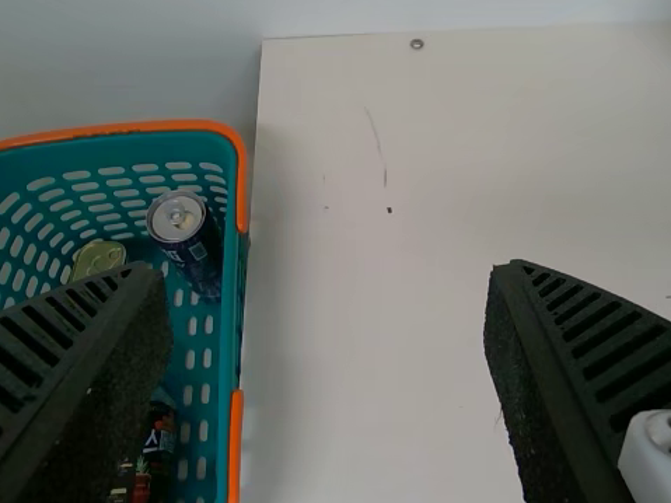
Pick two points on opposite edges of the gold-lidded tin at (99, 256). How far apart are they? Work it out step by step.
Actual size ~ 5.7 cm
Opposite edges: (73, 265), (124, 249)
Size in the image = sqrt((124 - 73)**2 + (265 - 249)**2) = 53 px
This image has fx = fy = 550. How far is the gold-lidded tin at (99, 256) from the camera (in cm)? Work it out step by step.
Depth = focal length * actual size / size in the image = 550 * 5.7 / 53 = 59.2 cm
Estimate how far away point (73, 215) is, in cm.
57.6
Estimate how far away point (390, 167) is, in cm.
52.1
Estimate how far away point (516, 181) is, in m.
0.51
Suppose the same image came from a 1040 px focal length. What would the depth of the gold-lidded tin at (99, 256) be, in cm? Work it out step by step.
Depth = focal length * actual size / size in the image = 1040 * 5.7 / 53 = 111.8 cm
